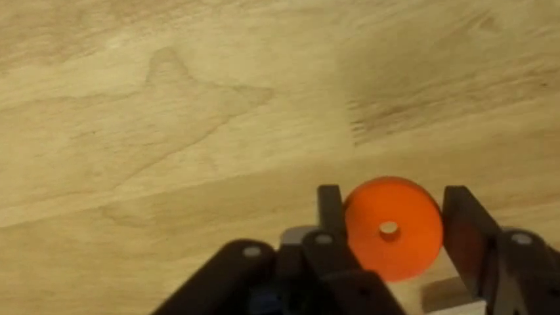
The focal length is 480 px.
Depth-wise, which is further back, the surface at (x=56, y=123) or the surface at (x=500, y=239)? the surface at (x=56, y=123)
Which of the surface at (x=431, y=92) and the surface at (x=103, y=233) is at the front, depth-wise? the surface at (x=431, y=92)
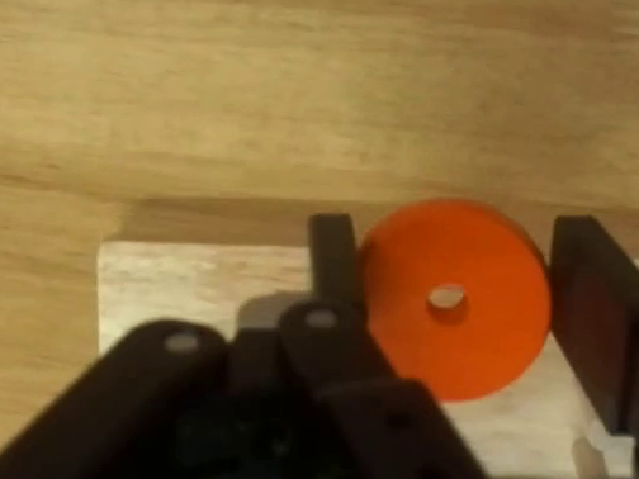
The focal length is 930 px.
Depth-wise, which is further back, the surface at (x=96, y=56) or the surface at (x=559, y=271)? the surface at (x=96, y=56)
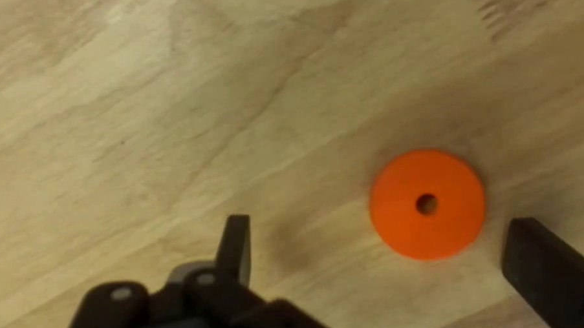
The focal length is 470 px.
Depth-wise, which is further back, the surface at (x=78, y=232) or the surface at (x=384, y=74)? the surface at (x=78, y=232)
